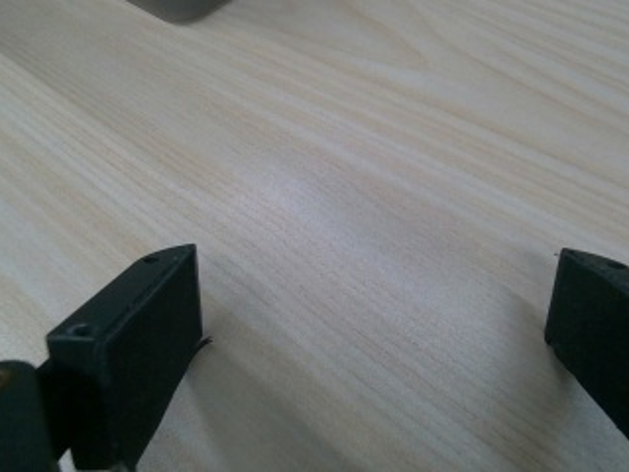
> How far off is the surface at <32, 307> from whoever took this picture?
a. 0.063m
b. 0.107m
b. 0.107m
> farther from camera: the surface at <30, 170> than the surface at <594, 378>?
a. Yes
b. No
a. Yes
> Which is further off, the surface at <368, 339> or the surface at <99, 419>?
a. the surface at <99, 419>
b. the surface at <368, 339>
b. the surface at <368, 339>
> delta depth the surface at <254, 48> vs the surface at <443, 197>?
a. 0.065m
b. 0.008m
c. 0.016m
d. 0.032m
d. 0.032m
